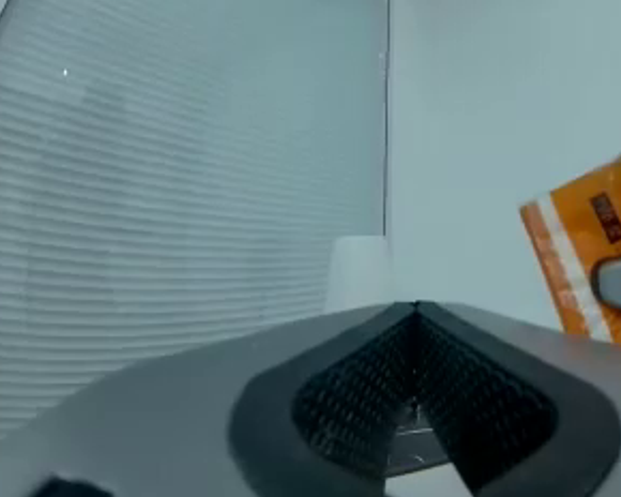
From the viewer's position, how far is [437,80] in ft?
3.974

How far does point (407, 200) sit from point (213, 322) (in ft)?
2.501

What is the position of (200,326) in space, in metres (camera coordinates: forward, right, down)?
(0.756, -0.242, 0.174)

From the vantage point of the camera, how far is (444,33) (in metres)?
1.171

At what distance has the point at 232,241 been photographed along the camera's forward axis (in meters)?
0.792

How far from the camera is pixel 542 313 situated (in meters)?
0.925

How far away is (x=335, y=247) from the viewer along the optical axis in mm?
704

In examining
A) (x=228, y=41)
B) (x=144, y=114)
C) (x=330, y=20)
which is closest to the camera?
(x=144, y=114)

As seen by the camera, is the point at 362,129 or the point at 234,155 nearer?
the point at 234,155

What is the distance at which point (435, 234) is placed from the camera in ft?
4.095

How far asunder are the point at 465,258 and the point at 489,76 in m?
0.753

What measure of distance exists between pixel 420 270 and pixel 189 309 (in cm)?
81.5

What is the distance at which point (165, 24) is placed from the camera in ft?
2.079

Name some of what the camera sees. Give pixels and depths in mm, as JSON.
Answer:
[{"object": "packet", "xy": [611, 230], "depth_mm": 135}]

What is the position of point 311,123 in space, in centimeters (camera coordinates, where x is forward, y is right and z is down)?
(89.8, -0.9, -35.5)

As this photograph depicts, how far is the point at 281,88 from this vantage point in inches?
32.68

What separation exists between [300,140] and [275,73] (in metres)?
0.198

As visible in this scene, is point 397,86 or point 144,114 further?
point 397,86
